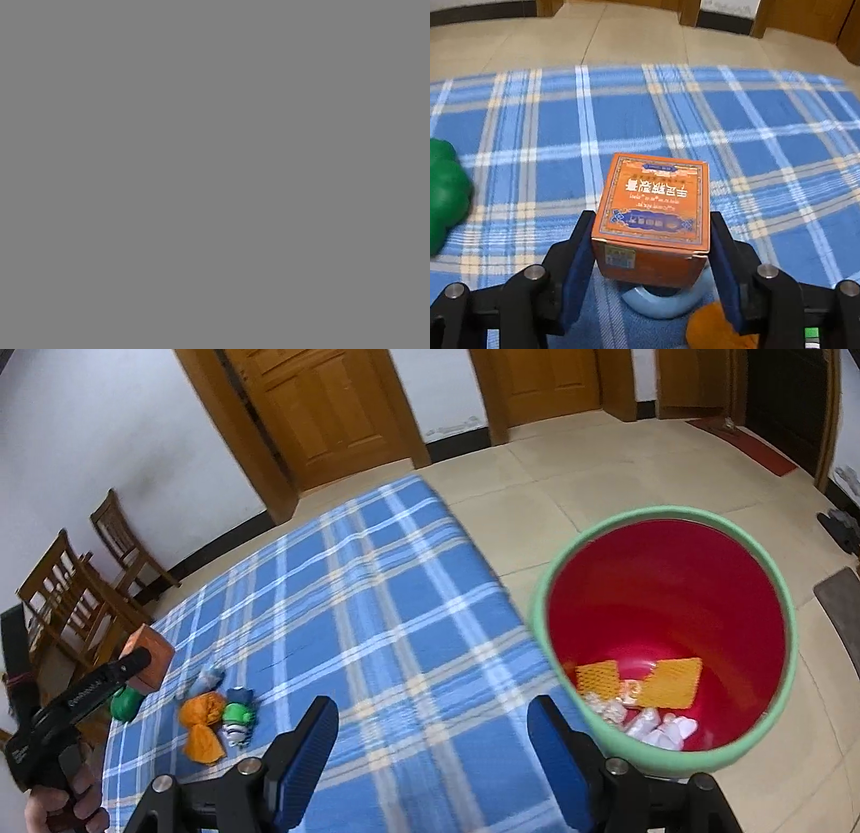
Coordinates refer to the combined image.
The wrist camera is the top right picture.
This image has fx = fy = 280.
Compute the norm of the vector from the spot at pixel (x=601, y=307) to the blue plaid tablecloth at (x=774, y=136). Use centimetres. 19.8 centimetres
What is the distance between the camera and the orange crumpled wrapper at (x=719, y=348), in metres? 0.118 metres
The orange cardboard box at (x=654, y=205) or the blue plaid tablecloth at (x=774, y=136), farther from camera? the blue plaid tablecloth
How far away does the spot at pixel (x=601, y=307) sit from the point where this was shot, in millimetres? 145 millimetres
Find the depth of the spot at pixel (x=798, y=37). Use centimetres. 167.9 centimetres
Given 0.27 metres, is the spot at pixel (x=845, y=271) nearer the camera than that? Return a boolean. true
